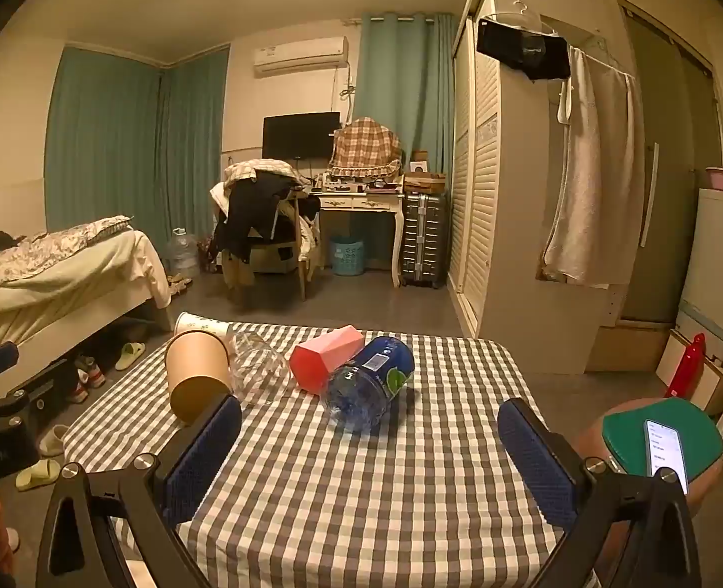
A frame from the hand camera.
Input: how much deeper in the frame is pixel 413,113 than pixel 452,476
No need to be exact. Reply in plain English.
Output: Measured from the camera, pixel 413,113 sits behind pixel 452,476 by 2.0m.
Input: What's the distance from my viewpoint to pixel 535,223? No need to be exact. Reply in plain English.
Output: From the lens, pixel 535,223 is about 1.0m away.
Input: Which is the more distant of pixel 454,148 and pixel 498,465? Reply in plain English.
Output: Depth comparison of pixel 454,148 and pixel 498,465: the farther is pixel 454,148.
